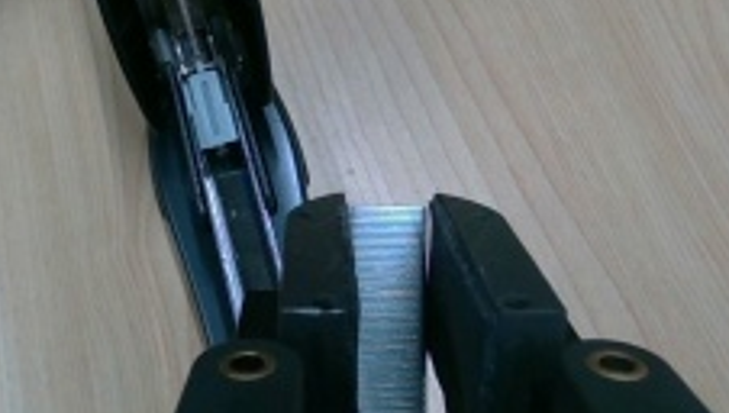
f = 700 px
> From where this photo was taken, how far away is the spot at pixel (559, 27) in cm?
29.1
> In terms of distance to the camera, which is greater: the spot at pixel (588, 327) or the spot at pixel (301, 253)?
spot at pixel (588, 327)
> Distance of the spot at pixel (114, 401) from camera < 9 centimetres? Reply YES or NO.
NO
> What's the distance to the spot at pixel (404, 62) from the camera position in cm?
28.3
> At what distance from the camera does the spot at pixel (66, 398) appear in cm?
22.0
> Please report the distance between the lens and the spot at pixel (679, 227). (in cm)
25.1
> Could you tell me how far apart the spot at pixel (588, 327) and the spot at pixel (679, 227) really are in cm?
5.2
